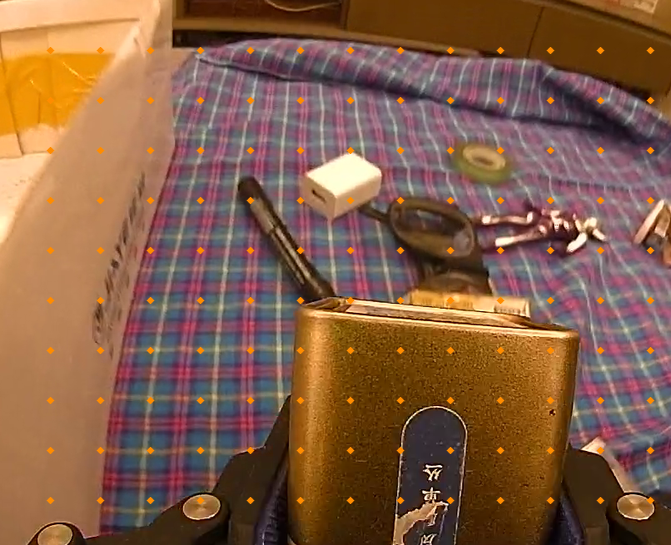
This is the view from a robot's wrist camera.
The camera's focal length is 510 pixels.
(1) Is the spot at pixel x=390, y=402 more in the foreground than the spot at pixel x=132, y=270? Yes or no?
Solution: yes
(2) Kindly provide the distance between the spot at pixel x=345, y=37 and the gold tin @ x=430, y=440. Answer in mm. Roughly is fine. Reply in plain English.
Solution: Around 1525 millimetres, point to point.
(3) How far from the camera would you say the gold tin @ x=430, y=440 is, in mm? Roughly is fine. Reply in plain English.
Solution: The camera is 80 millimetres from the gold tin @ x=430, y=440.
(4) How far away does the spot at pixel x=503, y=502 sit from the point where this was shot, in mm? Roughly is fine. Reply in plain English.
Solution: The depth is 77 millimetres.
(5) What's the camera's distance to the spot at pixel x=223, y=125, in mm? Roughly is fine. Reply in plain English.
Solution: It's 395 millimetres away.
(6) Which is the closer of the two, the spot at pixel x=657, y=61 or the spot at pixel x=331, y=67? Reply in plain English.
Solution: It's the spot at pixel x=331, y=67.
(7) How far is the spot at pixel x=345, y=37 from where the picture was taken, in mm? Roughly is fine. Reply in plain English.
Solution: Roughly 1421 millimetres from the viewpoint.
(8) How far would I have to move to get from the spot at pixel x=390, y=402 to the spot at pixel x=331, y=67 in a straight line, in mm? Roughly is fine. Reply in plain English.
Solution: Best guess: 428 millimetres.
